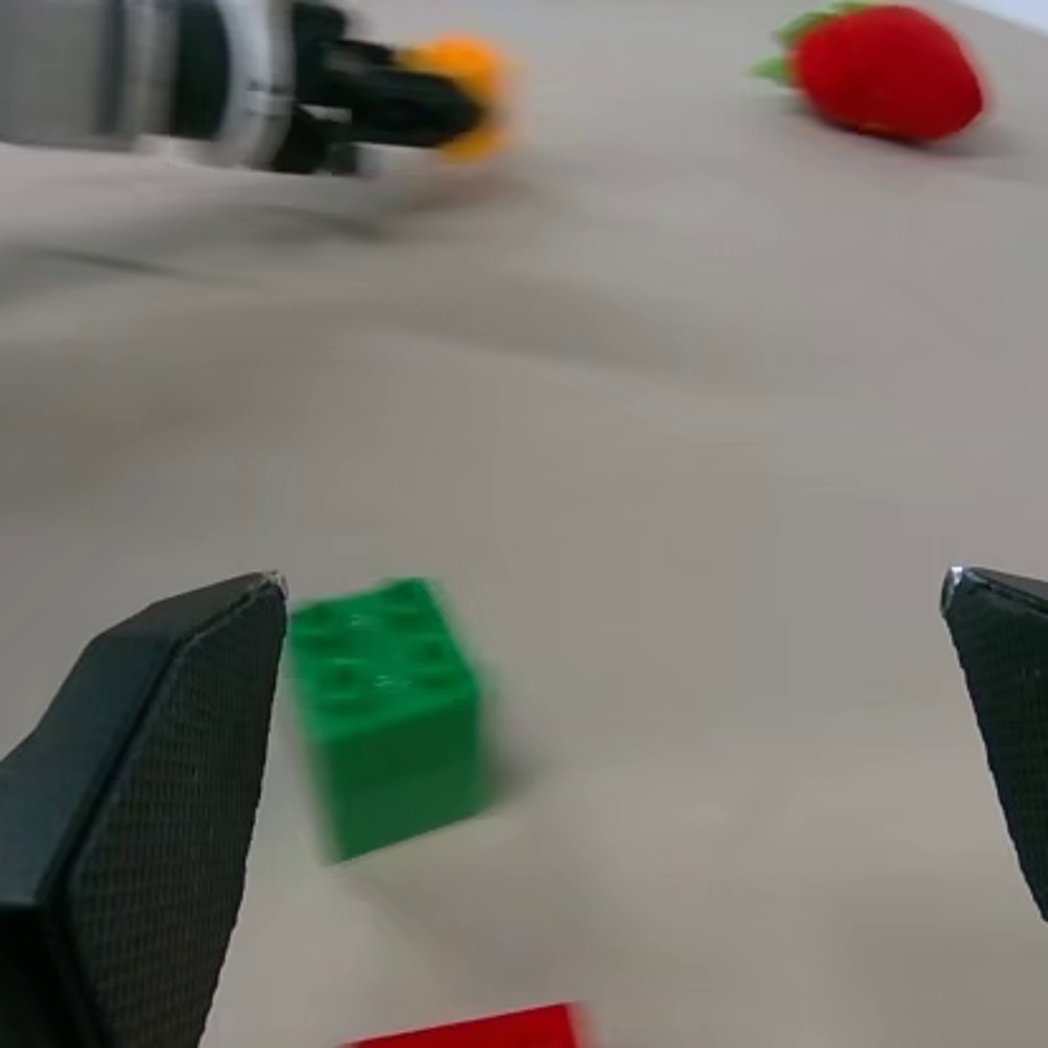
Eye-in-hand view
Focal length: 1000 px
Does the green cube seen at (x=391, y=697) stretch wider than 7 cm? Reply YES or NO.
NO

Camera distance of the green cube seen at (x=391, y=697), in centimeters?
Close to 17.3 cm.

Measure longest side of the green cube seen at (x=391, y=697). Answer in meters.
About 0.047 m, I think.

